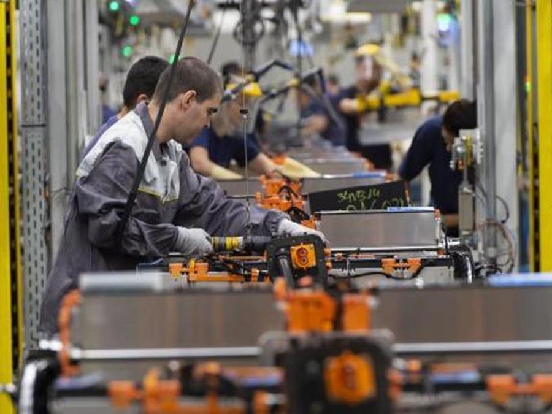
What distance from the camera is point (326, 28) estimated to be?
44453 mm

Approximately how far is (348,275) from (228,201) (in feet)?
4.07

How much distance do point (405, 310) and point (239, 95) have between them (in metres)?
10.3

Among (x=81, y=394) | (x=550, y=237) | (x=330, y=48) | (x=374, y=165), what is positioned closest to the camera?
(x=81, y=394)

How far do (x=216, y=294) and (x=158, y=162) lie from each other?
4.01 m

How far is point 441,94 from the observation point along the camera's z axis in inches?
923

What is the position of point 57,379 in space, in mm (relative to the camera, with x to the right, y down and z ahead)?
(-450, 356, 5711)

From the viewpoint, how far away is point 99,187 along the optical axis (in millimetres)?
9282

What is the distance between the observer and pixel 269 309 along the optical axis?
5.84 metres

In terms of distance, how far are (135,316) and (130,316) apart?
1 cm

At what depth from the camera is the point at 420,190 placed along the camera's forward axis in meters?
28.8

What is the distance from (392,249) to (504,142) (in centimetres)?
517

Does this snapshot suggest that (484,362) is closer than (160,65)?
Yes

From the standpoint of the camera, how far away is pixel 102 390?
544cm

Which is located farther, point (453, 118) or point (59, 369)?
point (453, 118)

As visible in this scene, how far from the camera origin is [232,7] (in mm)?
18152

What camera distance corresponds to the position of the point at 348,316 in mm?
5432

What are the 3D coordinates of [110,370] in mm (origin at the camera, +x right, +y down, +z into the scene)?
(-344, 340, 5767)

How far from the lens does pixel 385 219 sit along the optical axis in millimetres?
10275

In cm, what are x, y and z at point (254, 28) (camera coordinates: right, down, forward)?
(-17, -140, 2173)

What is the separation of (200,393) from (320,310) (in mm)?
313

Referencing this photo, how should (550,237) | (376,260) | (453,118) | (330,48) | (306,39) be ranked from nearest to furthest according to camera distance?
(376,260) → (550,237) → (453,118) → (306,39) → (330,48)

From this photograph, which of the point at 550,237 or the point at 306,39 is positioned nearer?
the point at 550,237
